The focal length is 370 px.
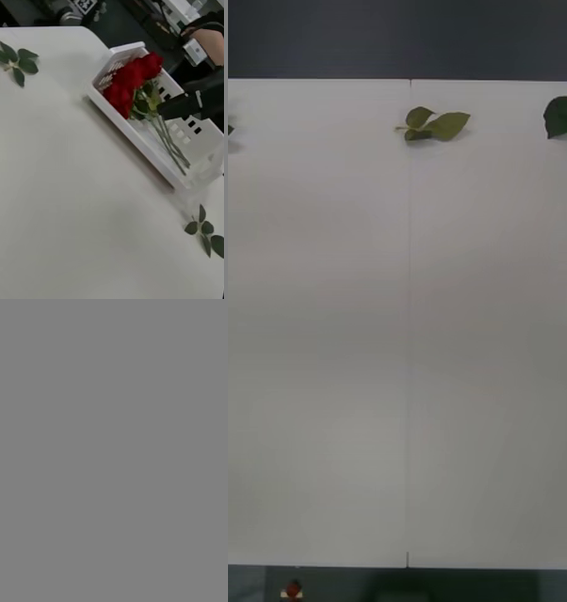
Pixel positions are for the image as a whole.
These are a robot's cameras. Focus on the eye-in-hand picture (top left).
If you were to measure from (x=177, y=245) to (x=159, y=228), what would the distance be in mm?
53

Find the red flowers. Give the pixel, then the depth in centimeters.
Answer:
[133, 83], 90.0 centimeters

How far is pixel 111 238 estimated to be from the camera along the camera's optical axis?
1.980ft

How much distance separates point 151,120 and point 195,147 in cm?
14.3

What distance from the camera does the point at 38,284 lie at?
44.4cm

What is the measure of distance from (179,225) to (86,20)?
2.058m

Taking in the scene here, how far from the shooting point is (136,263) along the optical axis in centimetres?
60.5

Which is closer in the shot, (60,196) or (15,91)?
(60,196)

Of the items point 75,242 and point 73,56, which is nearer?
point 75,242

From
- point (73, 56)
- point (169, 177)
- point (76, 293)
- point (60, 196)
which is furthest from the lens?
point (73, 56)

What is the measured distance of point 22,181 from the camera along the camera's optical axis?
550 mm

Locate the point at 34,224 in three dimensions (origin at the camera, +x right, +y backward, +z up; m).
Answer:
(-0.110, -0.509, -0.106)

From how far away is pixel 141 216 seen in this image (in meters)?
0.708

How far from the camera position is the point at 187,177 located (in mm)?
951

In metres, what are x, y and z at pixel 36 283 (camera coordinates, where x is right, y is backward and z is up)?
(-0.095, -0.443, -0.168)

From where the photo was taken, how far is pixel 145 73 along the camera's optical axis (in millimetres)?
963

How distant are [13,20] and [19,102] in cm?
176.1

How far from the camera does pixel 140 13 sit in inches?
202.55
